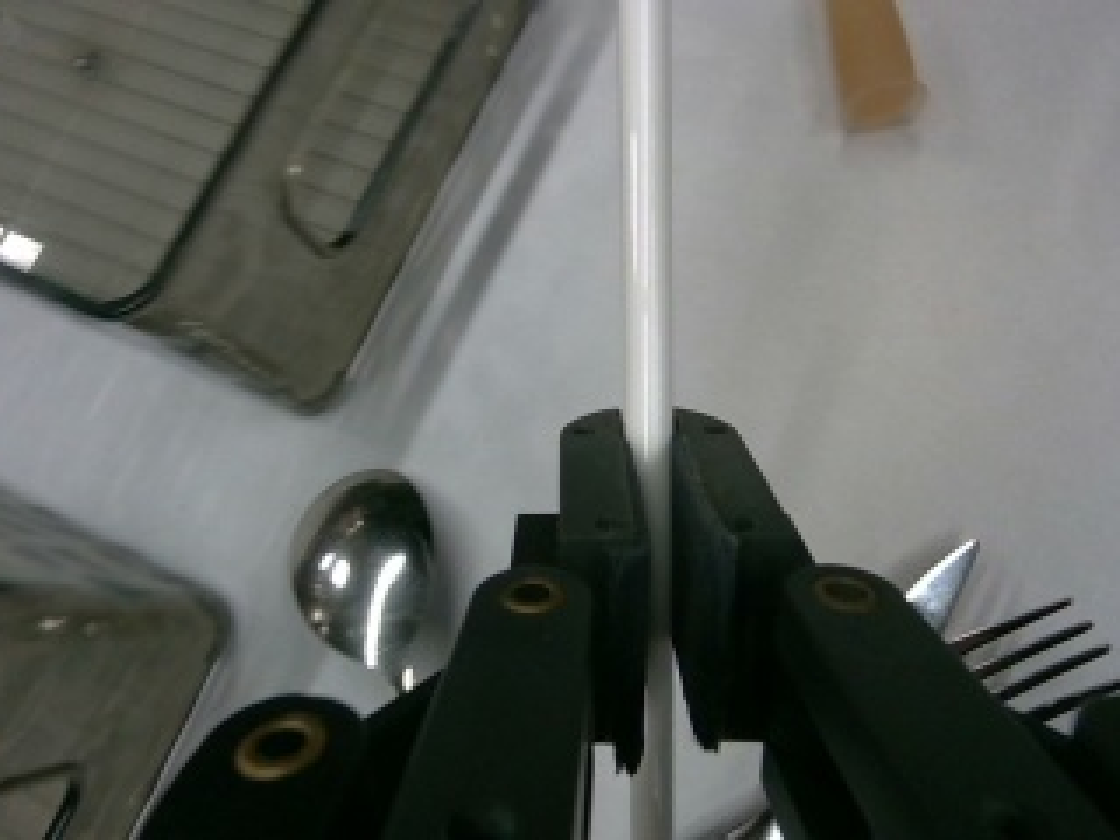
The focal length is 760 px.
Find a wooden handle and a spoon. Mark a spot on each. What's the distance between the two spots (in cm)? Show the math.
Wooden handle: at (883, 92), depth ≈ 19.0 cm
Spoon: at (362, 544), depth ≈ 18.7 cm
Gap in the image plane ≈ 17.2 cm
Depth gap = 19.0 - 18.7 = 0.3 cm
Straight-line distance = √(gap in the image plane² + depth gap²) = √(17.2² + 0.3²) = 17.2 cm
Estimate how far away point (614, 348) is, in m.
0.197
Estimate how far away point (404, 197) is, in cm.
19.3
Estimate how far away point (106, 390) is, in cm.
21.3
